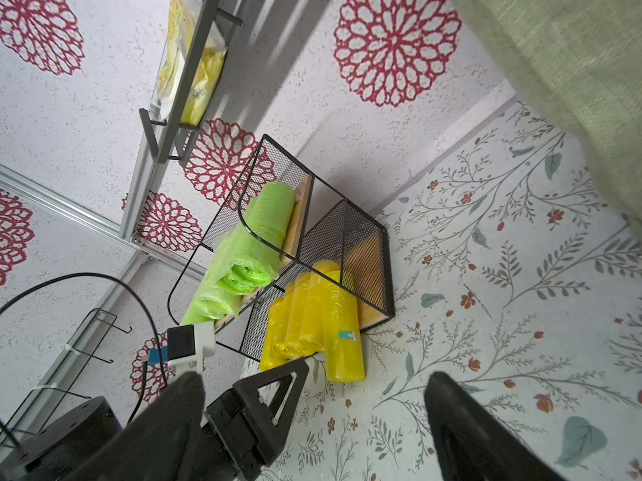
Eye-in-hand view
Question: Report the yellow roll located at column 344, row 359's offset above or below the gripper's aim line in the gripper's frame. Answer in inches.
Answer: Down 8.1 in.

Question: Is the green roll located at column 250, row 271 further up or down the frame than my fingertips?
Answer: Up.

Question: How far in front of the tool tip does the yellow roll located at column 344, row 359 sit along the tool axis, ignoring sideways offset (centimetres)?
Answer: Around 18.6 cm.

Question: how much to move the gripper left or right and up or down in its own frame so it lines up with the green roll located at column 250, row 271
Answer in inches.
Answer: Left 3.0 in and down 3.6 in.

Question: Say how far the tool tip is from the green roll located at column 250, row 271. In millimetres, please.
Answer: Around 241 mm.

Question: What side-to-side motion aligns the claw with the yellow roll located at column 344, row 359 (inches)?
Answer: Right 1.5 in.

